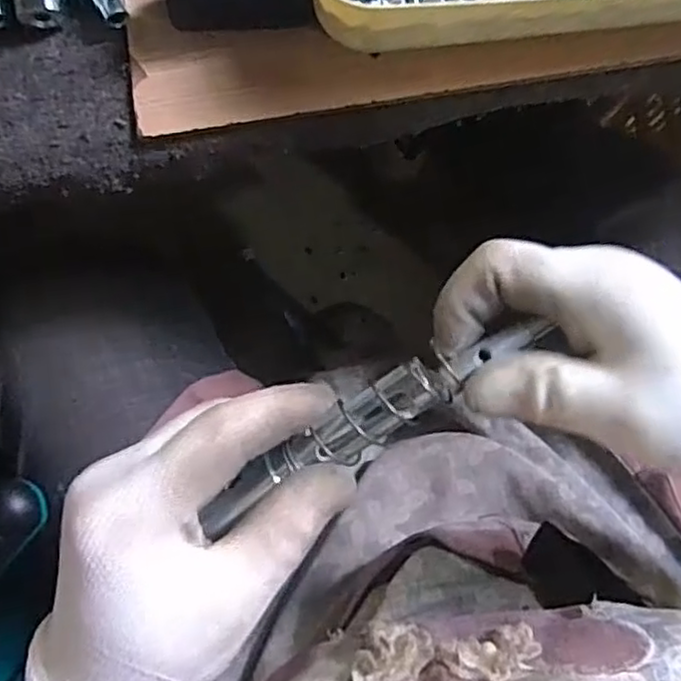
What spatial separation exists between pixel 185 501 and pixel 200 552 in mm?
19

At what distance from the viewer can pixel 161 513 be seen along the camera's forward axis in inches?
8.79

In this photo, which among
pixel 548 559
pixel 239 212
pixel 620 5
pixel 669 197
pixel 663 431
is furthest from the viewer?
pixel 239 212

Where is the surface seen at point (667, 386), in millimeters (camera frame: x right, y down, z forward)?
(103, 14, 213)

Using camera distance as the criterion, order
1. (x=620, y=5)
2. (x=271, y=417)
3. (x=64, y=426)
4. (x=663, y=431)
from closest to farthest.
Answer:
1. (x=663, y=431)
2. (x=271, y=417)
3. (x=620, y=5)
4. (x=64, y=426)

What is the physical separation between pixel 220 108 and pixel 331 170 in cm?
61.1

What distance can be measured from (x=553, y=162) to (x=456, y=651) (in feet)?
2.139

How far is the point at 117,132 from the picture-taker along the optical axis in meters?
0.310

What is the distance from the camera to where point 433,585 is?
344mm

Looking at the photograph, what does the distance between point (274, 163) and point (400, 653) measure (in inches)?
29.29

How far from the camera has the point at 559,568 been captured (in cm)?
34.7

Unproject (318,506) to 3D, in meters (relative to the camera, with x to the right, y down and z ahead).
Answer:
(-0.007, 0.056, 0.243)

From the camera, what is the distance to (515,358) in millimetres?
237

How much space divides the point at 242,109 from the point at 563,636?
0.825 ft

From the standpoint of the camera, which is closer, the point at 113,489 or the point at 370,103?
the point at 113,489

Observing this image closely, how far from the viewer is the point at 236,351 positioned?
0.863 m

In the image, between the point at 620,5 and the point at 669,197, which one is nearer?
the point at 620,5

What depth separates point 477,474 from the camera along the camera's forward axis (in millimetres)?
451

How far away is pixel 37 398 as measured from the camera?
0.429m

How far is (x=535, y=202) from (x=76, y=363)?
0.572m

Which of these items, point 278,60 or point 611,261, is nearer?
point 611,261

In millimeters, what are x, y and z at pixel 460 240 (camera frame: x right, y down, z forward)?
(156, -131, 862)

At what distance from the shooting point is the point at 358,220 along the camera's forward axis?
91.3cm
